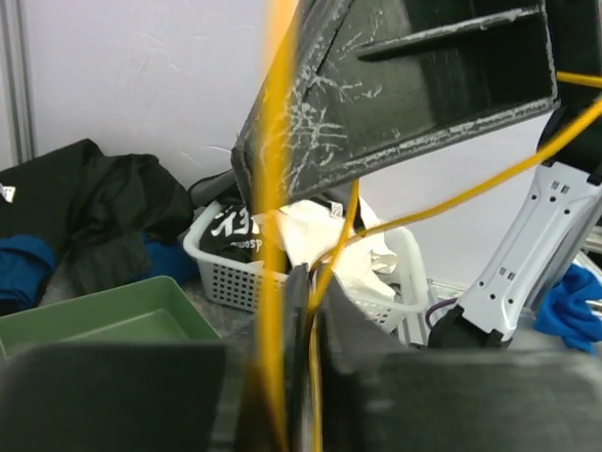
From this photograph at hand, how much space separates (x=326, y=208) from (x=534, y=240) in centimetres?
28.4

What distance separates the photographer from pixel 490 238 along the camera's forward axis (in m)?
0.75

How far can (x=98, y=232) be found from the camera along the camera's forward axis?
60.2cm

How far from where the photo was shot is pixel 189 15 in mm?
634

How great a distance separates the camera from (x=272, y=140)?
0.07 meters

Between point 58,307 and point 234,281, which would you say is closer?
point 58,307

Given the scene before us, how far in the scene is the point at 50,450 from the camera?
0.03 m

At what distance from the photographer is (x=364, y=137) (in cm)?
8.2

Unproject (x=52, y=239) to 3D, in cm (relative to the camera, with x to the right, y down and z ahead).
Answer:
(-32.9, 1.8, 54.1)

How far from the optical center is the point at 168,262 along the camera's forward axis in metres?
0.61

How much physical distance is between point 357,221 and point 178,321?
29.8 cm

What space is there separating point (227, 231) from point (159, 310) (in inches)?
5.76

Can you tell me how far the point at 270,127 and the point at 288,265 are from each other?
0.51m

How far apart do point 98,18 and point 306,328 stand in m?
0.74

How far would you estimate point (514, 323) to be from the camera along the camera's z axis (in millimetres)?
426

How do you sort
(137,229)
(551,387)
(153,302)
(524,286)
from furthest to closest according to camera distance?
(137,229)
(153,302)
(524,286)
(551,387)

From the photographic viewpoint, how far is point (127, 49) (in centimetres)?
66.9

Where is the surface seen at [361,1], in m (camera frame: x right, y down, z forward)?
(0.013, -0.046, 0.081)

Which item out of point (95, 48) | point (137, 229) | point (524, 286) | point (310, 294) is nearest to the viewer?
point (310, 294)

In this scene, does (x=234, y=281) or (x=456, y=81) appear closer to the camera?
(x=456, y=81)

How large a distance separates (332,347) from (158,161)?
698 mm

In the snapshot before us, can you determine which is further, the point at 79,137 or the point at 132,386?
the point at 79,137

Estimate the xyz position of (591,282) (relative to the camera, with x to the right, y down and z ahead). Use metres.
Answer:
(0.536, 0.104, 0.715)
